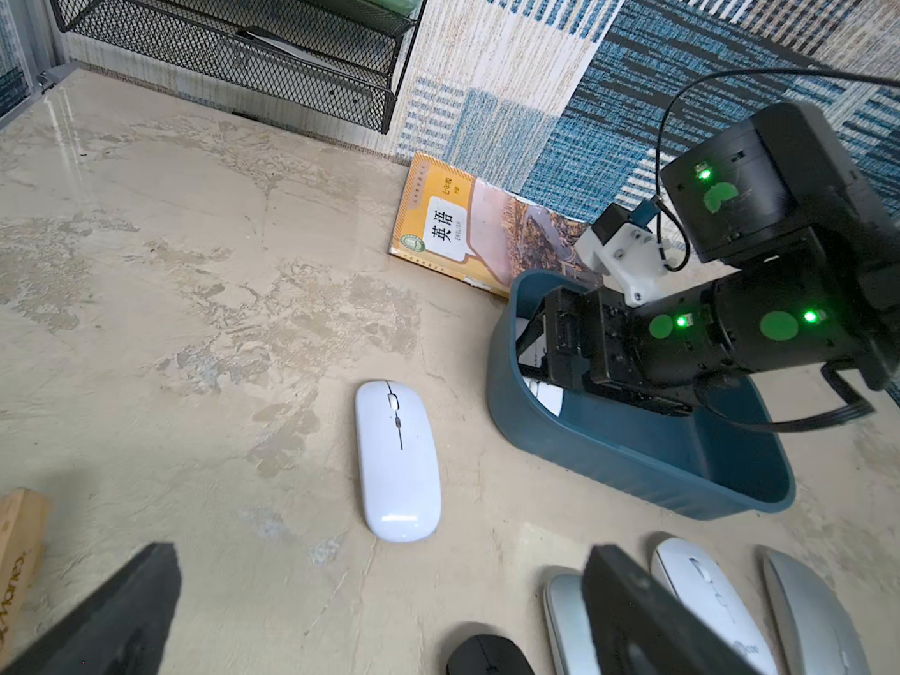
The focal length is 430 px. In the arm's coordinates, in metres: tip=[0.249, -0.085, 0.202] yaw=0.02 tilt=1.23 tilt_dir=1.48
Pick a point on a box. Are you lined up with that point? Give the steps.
Box: at (621, 461)
Going straight down, the gripper lands at: (283, 665)
Offset right in the picture ≈ 0.220 m
Offset up in the picture ≈ 0.113 m
Picture right, in the arm's axes = (cos(yaw), sin(yaw)) = (cos(0.02), sin(0.02)) = (1.000, 0.020)
Picture up, in the arm's axes = (-sin(yaw), cos(yaw)) = (-0.020, 1.000)
Move = offset right × picture right + offset up × picture up = 0.220 × (1.000, 0.020) + 0.113 × (-0.020, 1.000) = (0.218, 0.117) m
Target = tip + move = (0.249, -0.085) + (0.218, 0.117) = (0.467, 0.032) m
Distance to move = √(0.218² + 0.117²) = 0.247 m
Lined up (within 0.02 m)? 0.247 ≥ 0.02, so no
